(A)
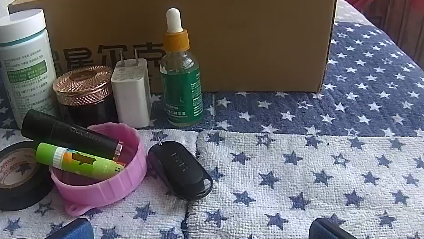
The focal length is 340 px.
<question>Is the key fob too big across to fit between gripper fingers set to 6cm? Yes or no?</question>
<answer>no</answer>
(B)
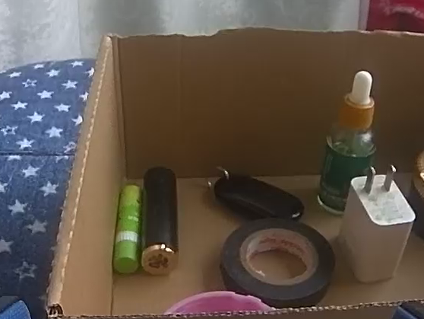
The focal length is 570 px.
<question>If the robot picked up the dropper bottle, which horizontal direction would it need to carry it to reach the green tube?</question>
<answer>left</answer>
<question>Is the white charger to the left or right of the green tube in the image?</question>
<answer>right</answer>
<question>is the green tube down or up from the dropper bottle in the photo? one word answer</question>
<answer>down</answer>
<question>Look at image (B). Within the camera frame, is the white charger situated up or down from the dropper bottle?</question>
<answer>down</answer>
